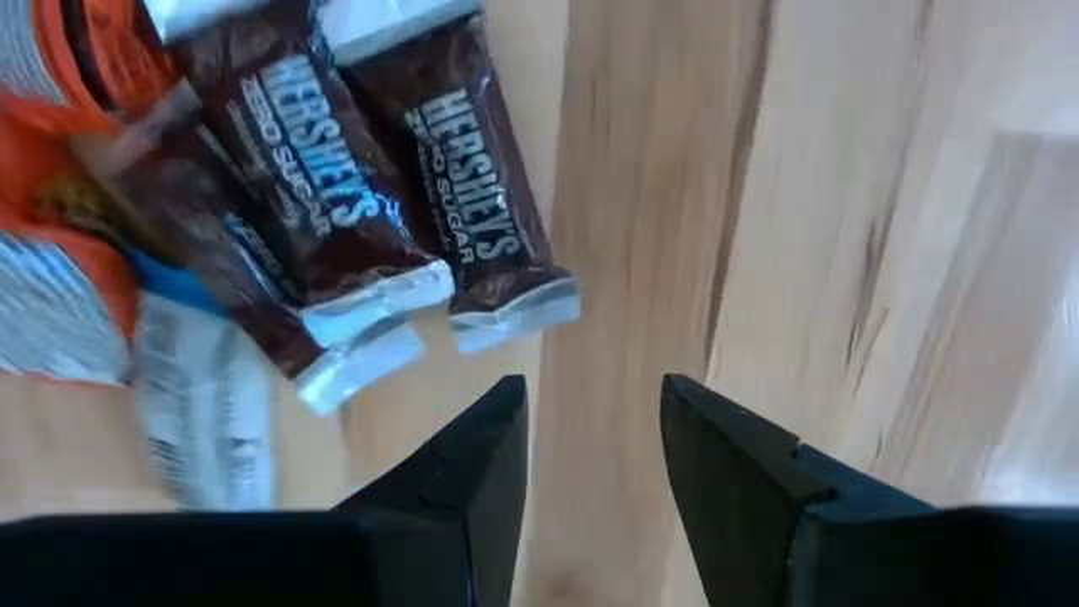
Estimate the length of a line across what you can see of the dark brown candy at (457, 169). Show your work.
Real size ~ 6.6 cm
Edge pixels: (411, 39), (516, 334)
Size in the image = sqrt((516 - 411)**2 + (334 - 39)**2) = 313 px
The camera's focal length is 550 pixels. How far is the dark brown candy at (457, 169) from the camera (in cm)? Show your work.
Distance from the camera = focal length * real size / size in the image = 550 * 6.6 / 313 = 11.6 cm
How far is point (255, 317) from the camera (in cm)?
11.0
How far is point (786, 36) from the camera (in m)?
0.116
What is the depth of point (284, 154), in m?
0.106
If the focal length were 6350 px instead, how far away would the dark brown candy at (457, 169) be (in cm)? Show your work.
Distance from the camera = focal length * real size / size in the image = 6350 * 6.6 / 313 = 133.9 cm
